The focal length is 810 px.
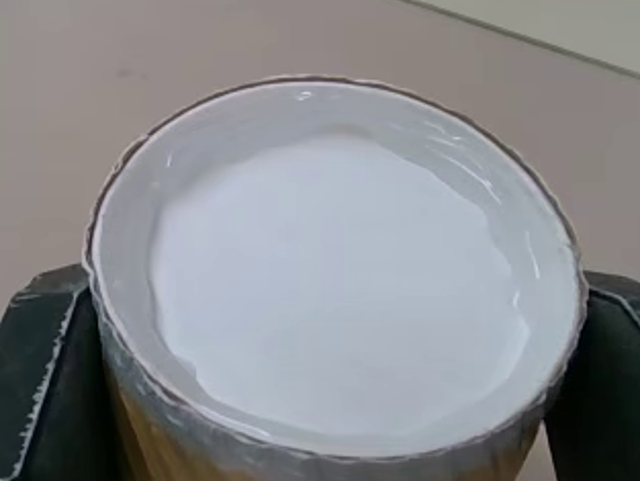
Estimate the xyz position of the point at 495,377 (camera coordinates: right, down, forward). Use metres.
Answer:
(0.017, 0.013, 0.079)

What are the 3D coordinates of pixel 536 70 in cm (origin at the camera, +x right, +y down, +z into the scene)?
(7.0, -5.5, 26.8)

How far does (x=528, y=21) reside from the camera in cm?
28.3

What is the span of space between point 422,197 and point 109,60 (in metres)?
0.174

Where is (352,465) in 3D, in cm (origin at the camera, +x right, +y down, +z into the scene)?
(0.3, 2.0, 7.1)

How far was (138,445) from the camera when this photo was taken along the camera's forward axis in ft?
0.264

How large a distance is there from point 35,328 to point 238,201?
2.8 centimetres

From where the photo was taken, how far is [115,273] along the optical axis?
0.082m

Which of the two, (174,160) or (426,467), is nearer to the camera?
(426,467)

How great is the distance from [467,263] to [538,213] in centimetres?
1.2

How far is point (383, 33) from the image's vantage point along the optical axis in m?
0.271

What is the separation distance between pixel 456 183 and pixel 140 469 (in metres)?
0.049

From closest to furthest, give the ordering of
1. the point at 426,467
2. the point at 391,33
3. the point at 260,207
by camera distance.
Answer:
the point at 426,467, the point at 260,207, the point at 391,33

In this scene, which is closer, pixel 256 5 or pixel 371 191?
pixel 371 191

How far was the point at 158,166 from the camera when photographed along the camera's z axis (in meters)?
0.094

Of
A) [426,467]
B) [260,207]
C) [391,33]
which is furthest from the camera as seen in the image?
[391,33]

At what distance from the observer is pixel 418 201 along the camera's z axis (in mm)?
97

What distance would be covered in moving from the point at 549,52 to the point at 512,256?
201 millimetres

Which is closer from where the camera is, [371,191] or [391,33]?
[371,191]

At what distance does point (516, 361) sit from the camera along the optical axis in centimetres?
8.1

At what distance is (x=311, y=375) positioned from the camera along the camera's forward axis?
3.07 inches

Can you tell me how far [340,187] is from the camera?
9.7 cm
